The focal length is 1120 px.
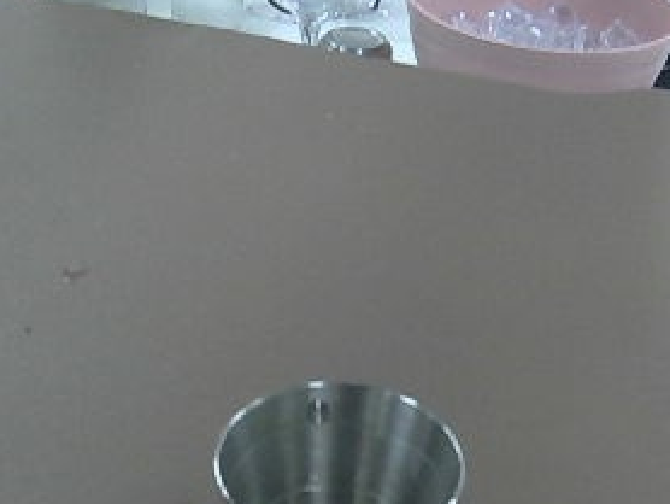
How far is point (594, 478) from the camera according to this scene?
14.82 inches

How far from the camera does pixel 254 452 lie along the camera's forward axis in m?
0.222

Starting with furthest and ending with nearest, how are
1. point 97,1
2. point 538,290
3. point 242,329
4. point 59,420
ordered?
point 97,1, point 538,290, point 242,329, point 59,420

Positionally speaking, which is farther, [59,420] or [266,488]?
[59,420]

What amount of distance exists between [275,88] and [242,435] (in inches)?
17.20

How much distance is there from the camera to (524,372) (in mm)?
425

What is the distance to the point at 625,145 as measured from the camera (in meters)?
0.598

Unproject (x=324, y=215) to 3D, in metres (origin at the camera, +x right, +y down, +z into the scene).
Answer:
(-0.005, -0.017, 0.520)

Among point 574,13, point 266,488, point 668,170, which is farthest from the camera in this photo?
point 574,13

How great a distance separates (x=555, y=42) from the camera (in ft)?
2.704

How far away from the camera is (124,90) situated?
2.047ft

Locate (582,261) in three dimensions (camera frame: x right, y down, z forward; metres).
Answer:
(0.110, 0.004, 0.496)

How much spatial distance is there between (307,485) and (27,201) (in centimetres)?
32.4

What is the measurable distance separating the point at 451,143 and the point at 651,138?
0.113 metres

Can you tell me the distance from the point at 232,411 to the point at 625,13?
571mm

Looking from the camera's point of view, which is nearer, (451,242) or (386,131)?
(451,242)

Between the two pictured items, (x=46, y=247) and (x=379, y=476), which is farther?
(x=46, y=247)

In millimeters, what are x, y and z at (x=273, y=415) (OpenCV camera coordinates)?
(-12, 33, 225)

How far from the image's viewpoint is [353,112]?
0.615 metres

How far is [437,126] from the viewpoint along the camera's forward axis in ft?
1.989

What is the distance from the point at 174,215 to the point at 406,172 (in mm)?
120

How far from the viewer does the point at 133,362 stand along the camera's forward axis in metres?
0.420

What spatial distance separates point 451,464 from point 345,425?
0.026m
